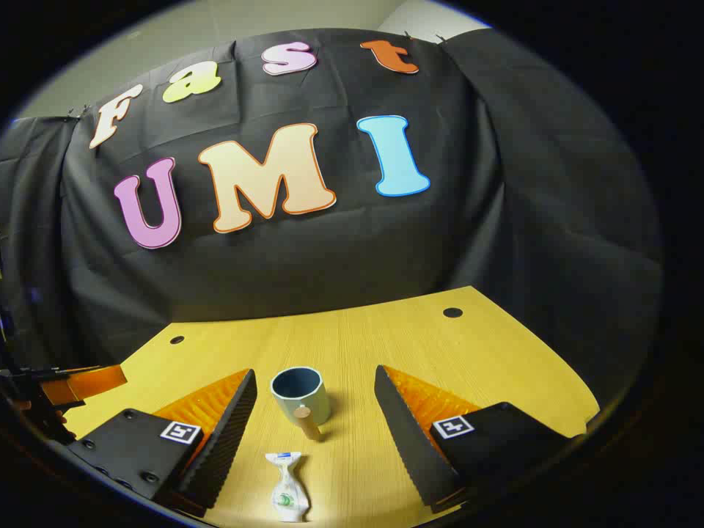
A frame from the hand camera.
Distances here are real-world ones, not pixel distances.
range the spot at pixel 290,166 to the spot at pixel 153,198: 17 inches
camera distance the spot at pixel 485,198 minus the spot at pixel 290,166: 4 inches
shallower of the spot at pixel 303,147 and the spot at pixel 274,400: The spot at pixel 274,400
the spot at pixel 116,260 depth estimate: 19 inches
